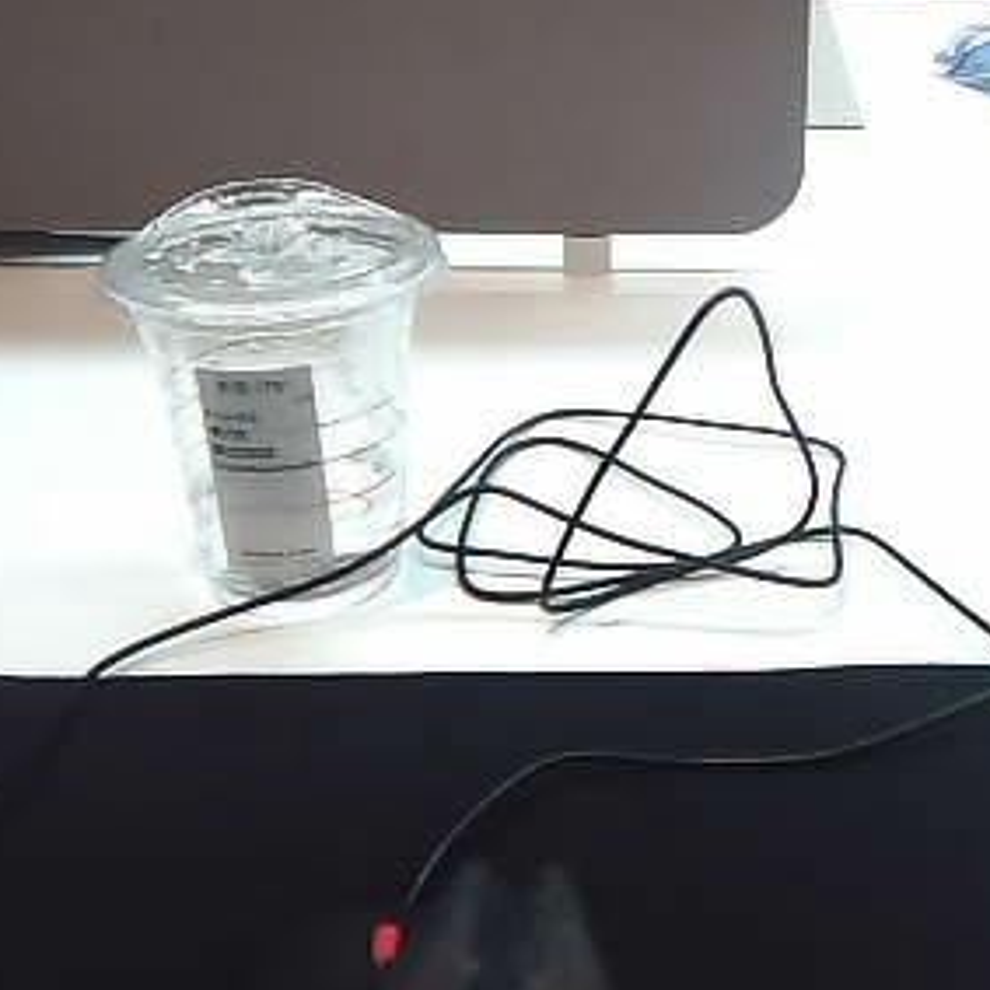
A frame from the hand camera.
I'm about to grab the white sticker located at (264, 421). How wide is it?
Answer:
3.1 centimeters.
